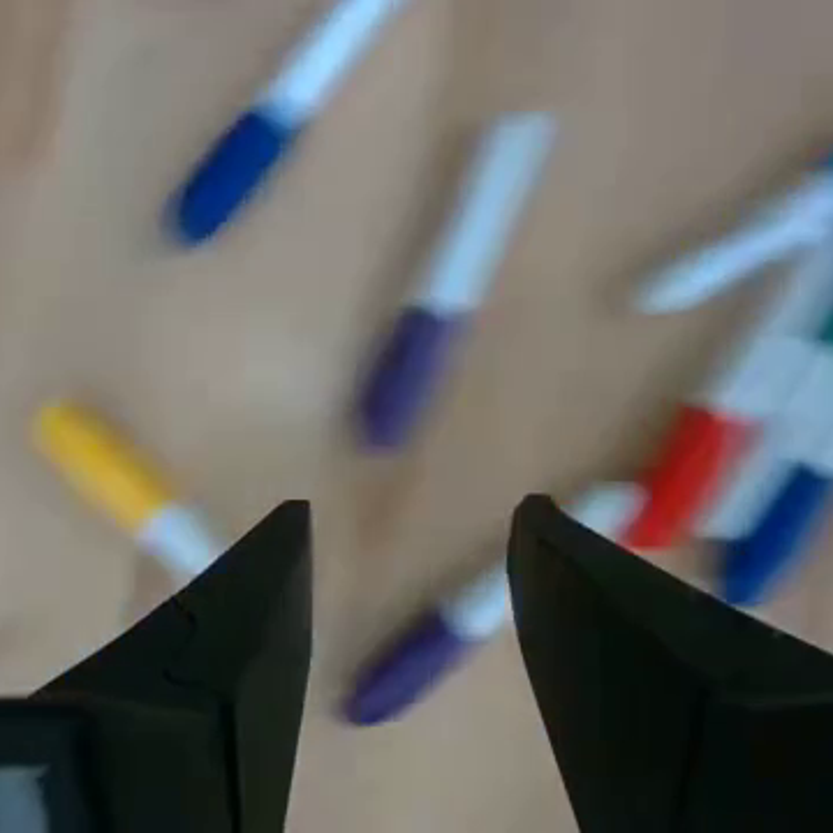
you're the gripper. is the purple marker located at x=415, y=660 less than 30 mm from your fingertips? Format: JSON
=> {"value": false}
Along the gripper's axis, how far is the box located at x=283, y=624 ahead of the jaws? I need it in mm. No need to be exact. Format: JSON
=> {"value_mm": null}
